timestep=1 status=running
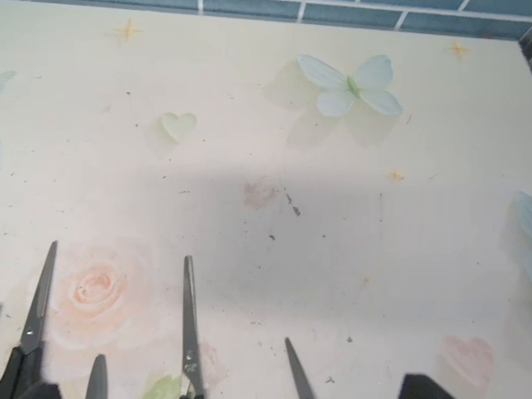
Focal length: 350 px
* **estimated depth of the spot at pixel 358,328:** 0.283 m
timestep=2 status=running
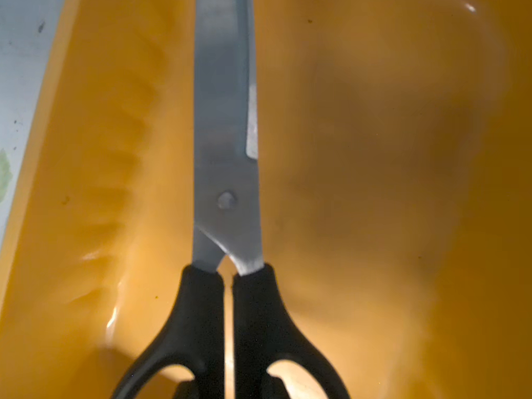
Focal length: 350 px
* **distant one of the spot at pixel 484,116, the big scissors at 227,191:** the spot at pixel 484,116
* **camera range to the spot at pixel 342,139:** 0.160 m
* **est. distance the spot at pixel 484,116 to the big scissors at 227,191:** 0.124 m
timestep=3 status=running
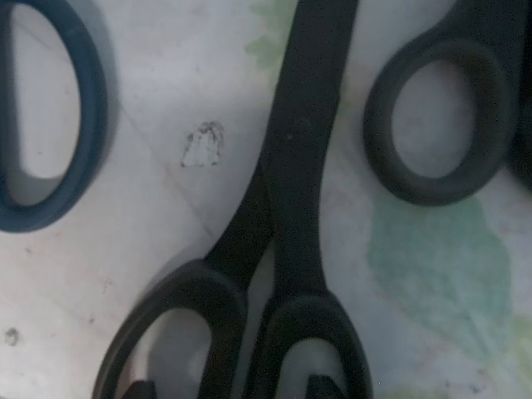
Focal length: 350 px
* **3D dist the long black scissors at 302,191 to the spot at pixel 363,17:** 0.041 m
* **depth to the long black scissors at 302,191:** 0.088 m
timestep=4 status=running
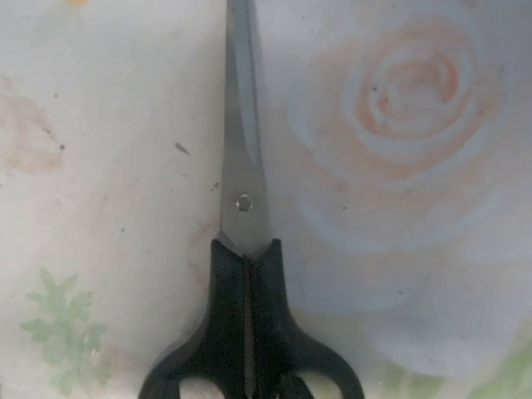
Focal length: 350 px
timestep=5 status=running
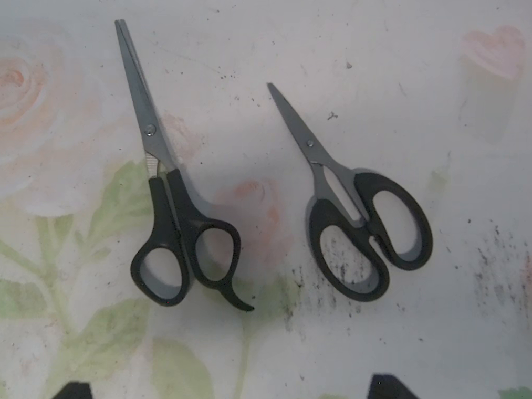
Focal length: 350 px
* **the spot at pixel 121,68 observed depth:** 0.190 m
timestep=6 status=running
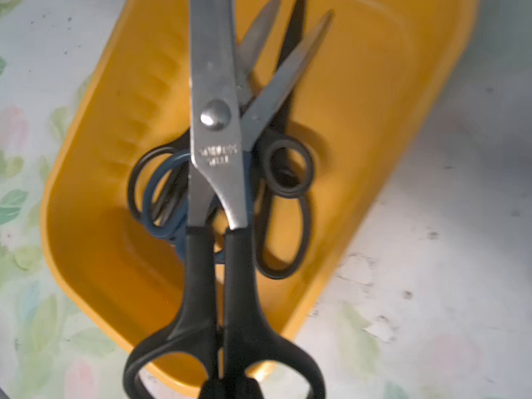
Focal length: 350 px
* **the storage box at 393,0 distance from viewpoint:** 0.217 m
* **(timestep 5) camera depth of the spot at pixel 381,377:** 0.103 m
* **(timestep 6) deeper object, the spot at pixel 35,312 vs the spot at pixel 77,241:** the spot at pixel 35,312
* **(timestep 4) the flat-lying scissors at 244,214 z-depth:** 0.095 m
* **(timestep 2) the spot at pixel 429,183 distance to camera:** 0.160 m
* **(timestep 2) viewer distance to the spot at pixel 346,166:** 0.161 m
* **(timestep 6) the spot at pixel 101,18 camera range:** 0.268 m
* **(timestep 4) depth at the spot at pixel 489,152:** 0.105 m
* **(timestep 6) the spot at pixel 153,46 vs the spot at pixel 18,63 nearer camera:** the spot at pixel 153,46
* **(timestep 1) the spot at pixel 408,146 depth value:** 0.372 m
